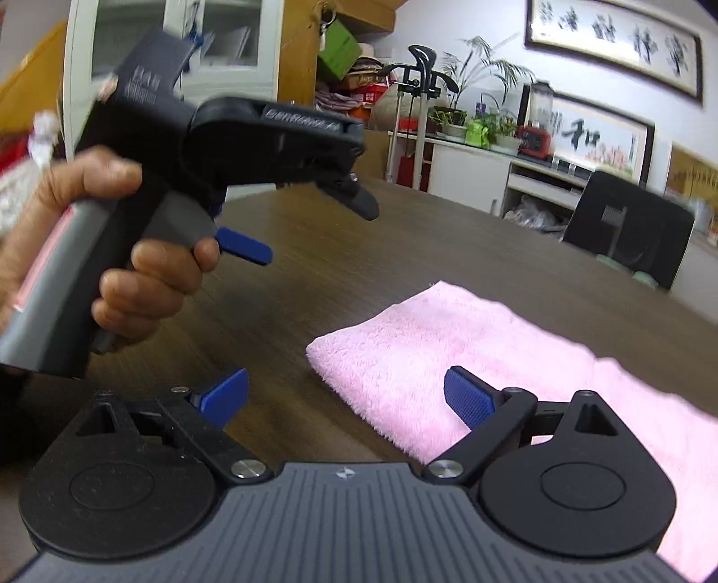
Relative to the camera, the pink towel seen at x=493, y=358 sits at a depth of 19.3cm.
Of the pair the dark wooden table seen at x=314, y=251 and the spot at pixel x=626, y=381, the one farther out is the dark wooden table seen at x=314, y=251.
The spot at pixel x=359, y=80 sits 186.7cm from the camera.
